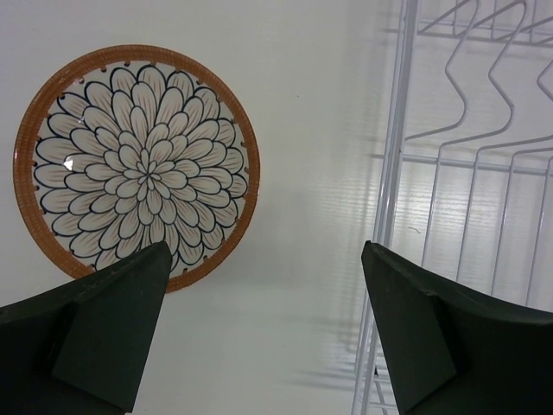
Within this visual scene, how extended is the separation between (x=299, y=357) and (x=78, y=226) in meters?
0.230

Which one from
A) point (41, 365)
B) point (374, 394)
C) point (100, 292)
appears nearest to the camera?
point (41, 365)

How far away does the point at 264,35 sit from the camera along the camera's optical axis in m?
0.298

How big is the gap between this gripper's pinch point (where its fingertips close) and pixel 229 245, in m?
0.129

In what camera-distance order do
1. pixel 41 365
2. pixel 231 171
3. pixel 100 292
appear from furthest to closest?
pixel 231 171
pixel 100 292
pixel 41 365

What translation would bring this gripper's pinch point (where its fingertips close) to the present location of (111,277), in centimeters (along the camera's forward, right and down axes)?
(-4.9, -4.3, 0.2)

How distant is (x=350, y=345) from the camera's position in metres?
0.311

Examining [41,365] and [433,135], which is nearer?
[41,365]

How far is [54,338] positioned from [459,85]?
1.093 feet

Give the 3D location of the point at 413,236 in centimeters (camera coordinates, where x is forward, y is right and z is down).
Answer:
(30.4, 12.0, 2.6)

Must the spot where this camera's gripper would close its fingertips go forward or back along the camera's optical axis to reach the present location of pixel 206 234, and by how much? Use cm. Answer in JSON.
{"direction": "forward", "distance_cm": 14.3}

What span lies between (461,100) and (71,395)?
1.090ft

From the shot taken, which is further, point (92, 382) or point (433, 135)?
point (433, 135)

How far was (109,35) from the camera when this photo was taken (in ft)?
0.993

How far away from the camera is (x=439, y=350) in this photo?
0.255ft

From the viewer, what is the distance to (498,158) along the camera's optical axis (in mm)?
297

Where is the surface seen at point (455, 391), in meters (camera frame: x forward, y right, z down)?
(0.073, 0.038, 0.040)

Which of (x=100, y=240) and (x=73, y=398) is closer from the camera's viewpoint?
(x=73, y=398)

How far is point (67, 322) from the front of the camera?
0.077 metres

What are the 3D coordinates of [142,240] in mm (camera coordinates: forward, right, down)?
(300, -122, 29)

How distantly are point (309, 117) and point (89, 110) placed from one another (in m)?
0.191

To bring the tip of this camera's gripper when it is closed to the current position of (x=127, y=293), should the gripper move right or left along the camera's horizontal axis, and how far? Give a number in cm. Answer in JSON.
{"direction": "left", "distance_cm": 4.1}

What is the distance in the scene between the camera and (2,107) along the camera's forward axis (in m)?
0.308

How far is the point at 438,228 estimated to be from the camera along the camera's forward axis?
0.302m

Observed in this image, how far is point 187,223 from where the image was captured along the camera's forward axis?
0.299 metres

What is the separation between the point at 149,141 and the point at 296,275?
0.177 m

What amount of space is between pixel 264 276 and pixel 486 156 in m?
0.225
